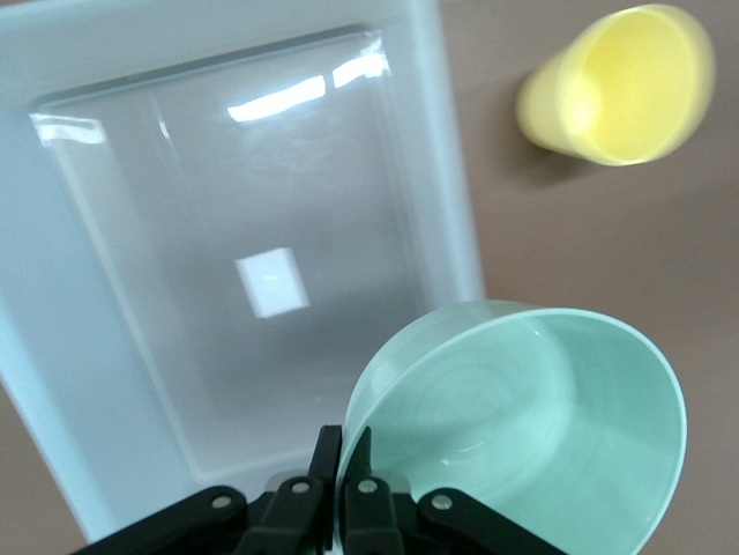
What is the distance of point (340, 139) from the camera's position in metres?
0.300

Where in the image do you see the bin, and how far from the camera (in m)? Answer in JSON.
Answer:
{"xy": [69, 348], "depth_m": 0.265}

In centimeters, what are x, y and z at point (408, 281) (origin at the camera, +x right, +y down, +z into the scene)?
(2.6, -0.1, 33.3)

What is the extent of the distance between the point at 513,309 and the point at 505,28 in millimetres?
237

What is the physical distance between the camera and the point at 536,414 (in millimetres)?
191

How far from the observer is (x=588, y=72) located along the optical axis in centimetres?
29.6

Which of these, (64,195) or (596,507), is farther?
(64,195)

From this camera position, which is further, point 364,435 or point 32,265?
point 32,265

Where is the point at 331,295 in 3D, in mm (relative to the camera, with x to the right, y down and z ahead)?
(-30, 9, 330)

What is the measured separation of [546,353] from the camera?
184mm

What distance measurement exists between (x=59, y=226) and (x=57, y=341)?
0.076 meters

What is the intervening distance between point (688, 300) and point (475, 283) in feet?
0.596

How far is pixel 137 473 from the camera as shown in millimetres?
297

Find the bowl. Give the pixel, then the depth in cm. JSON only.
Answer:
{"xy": [531, 429], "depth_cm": 19.2}

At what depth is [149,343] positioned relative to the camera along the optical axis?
0.328m

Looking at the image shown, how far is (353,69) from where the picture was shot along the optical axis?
0.289 metres

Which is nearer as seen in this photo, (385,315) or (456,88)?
(456,88)

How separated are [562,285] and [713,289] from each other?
0.426 feet

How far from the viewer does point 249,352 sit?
1.104 ft
